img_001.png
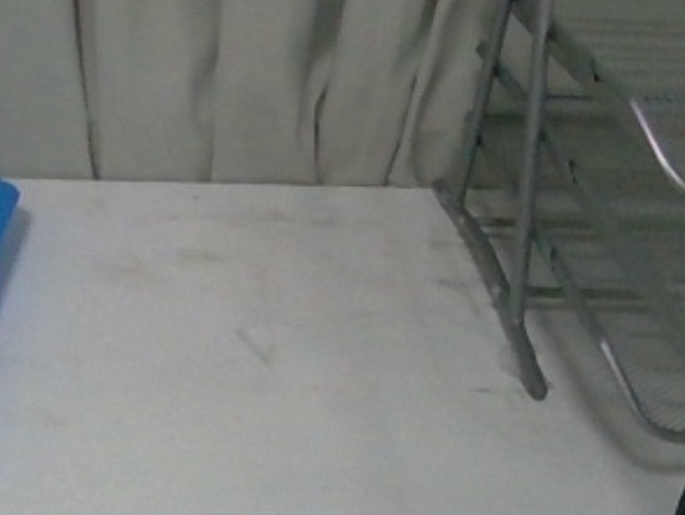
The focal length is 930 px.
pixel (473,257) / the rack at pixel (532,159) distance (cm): 14.4
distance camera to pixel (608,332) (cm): 62.0
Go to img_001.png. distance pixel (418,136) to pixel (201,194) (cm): 17.6
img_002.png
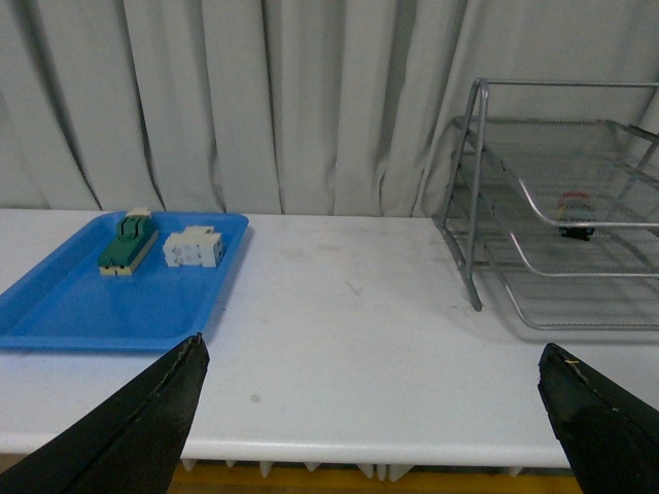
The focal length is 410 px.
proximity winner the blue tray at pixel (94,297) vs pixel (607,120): blue tray at pixel (94,297)
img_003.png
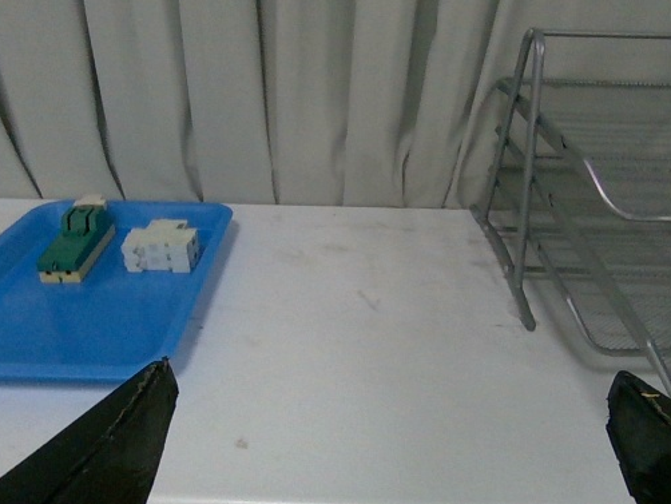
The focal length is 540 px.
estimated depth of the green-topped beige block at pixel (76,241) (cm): 60.8
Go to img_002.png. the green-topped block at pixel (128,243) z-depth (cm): 60.7
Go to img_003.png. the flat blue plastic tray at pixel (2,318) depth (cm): 53.4
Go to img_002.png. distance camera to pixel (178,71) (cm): 60.6
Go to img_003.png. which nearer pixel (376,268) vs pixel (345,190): pixel (376,268)
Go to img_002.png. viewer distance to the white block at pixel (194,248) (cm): 58.7
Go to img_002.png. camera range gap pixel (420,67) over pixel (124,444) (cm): 52.9
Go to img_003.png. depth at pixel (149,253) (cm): 59.1
